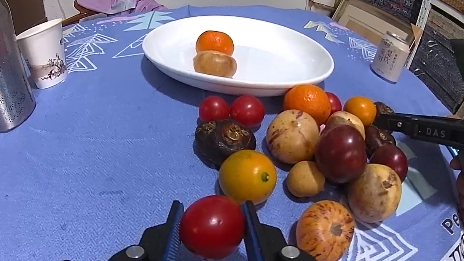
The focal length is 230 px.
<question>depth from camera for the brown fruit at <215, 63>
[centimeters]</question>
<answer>Around 22.1 cm</answer>
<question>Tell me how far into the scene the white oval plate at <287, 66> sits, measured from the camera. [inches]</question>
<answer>Around 12.0 in</answer>
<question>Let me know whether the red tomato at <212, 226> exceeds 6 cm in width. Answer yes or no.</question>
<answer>No</answer>
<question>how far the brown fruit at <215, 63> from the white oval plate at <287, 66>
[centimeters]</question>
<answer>Around 13.8 cm</answer>
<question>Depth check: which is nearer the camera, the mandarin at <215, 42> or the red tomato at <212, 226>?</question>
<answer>The red tomato</answer>
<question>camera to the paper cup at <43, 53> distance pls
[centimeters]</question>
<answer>Around 22.3 cm</answer>
